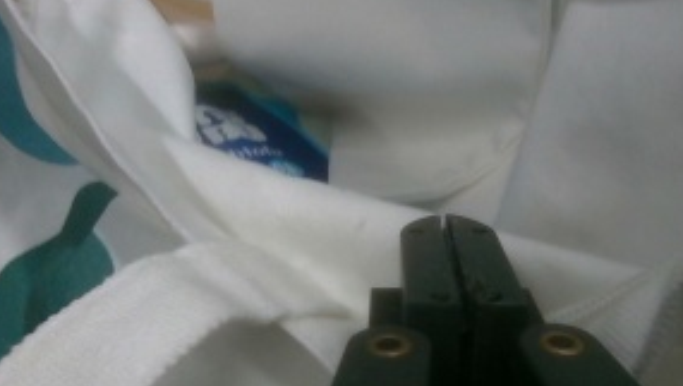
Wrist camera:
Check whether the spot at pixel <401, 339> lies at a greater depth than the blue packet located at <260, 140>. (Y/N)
N
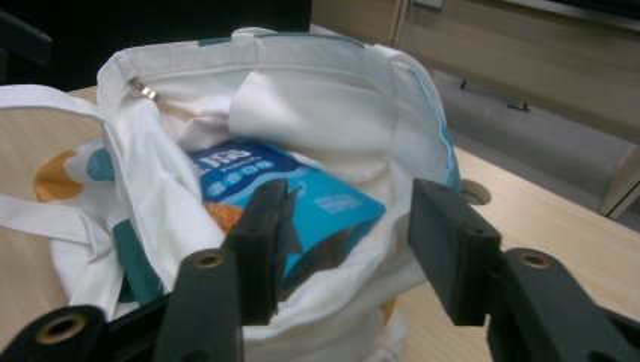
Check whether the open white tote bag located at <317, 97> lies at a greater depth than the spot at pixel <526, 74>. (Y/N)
N
